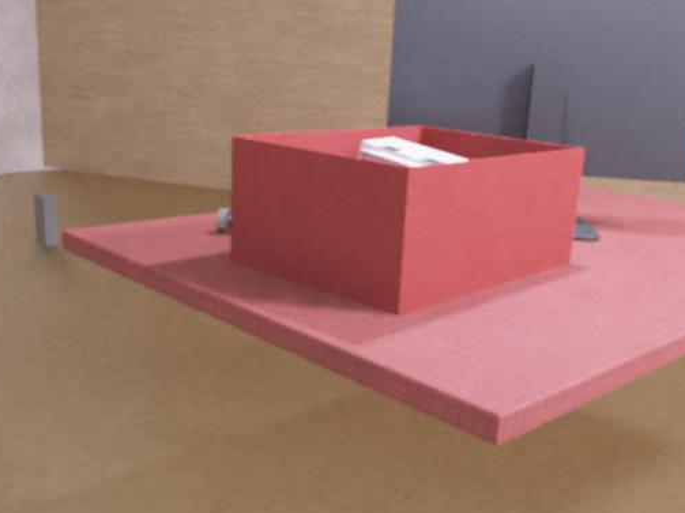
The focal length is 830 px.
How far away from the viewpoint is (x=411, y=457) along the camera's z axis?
1.962 meters

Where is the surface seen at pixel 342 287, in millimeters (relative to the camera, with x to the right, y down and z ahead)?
(0, 38, 1002)

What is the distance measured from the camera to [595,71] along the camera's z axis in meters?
1.388

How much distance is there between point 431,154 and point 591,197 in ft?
2.472

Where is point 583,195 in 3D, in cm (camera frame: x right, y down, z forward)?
(53.8, -13.7, 184.3)

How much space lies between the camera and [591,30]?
137.2 centimetres

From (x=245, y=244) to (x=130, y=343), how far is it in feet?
5.281

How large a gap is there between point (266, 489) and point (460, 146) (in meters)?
0.898

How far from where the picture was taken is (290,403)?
223.0 centimetres

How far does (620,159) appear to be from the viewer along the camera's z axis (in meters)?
1.420

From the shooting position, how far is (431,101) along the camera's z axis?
1418 millimetres

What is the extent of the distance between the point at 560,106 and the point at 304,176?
1.856ft

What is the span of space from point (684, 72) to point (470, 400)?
0.908m

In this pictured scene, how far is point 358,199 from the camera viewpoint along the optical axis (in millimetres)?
963

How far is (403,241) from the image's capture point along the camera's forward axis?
36.41 inches

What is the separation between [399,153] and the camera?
3.857 feet

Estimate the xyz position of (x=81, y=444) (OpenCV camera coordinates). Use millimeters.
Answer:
(-612, 440, 1959)

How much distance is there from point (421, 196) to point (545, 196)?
27.9cm
